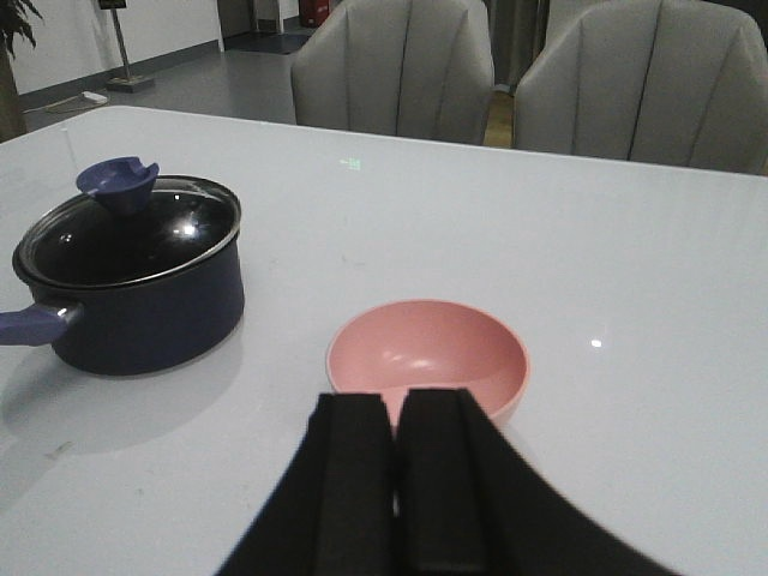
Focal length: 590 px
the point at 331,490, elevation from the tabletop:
0.240m.
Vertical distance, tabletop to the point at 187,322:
0.042m.
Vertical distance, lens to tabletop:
0.308m.
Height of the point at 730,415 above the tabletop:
0.000m.
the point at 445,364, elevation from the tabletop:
0.016m.
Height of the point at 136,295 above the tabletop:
0.079m.
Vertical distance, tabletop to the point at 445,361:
0.017m.
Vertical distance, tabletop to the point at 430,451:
0.237m.
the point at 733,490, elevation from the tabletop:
0.000m.
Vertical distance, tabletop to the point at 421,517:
0.239m.
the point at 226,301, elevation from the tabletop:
0.040m.
